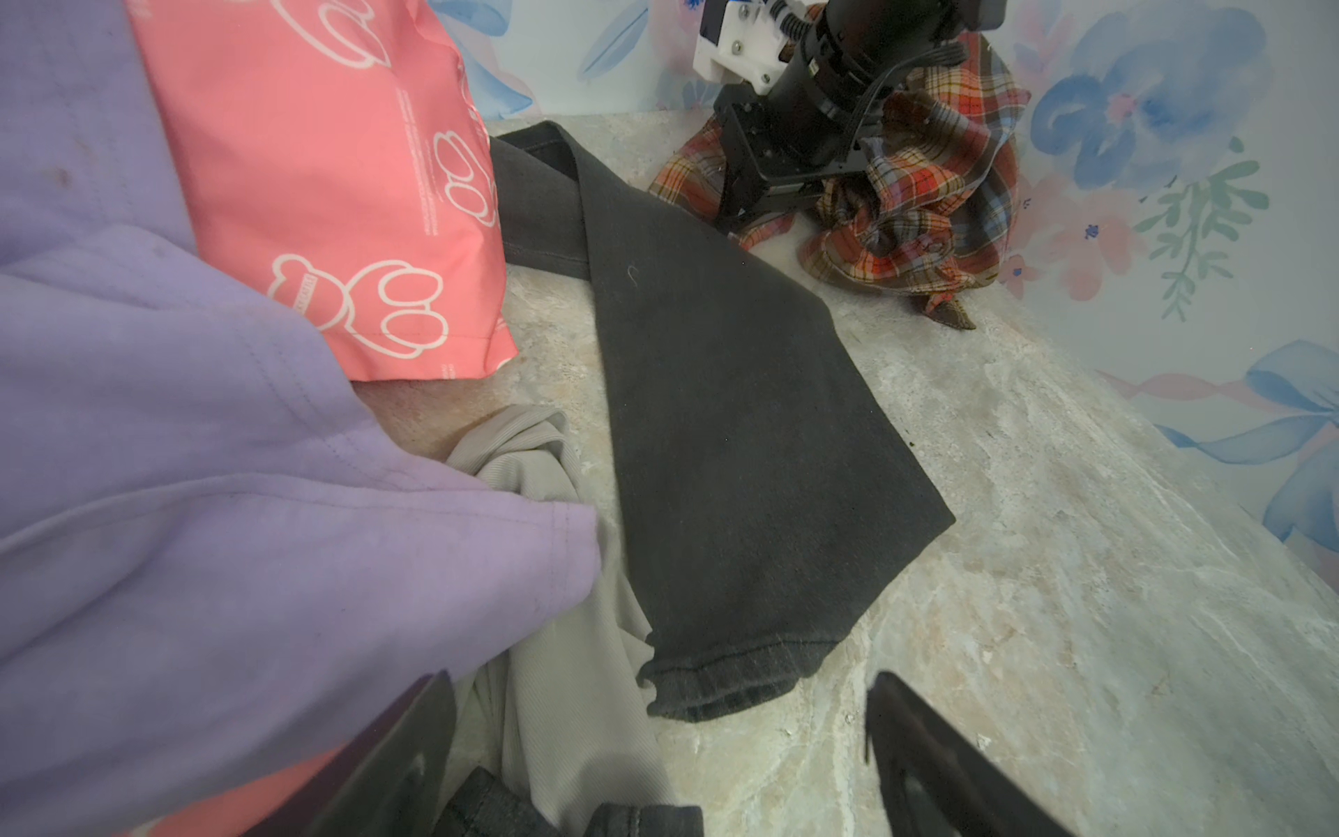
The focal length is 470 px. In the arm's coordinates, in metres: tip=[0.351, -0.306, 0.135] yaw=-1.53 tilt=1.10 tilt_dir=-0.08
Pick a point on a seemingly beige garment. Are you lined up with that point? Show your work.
Seemingly beige garment: pixel (572, 696)
Going straight down, the gripper lands at: (589, 741)
Offset right in the image ~ -0.008 m
Offset up in the image ~ 0.014 m
Image right, in the arm's axes = (cos(yaw), sin(yaw)) = (cos(-1.53), sin(-1.53)) = (0.041, -0.999)
Image up, in the arm's axes = (-sin(yaw), cos(yaw)) = (0.999, 0.041)
Move = offset right * image right + offset up * image up = -0.008 * (0.041, -0.999) + 0.014 * (0.999, 0.041) = (0.014, 0.009) m
New position = tip + move = (0.351, -0.306) + (0.014, 0.009) = (0.365, -0.297) m
Length of the move = sqrt(0.014**2 + 0.009**2) = 0.017 m
Lined up (within 0.02 m)? 0.017 < 0.02, so yes
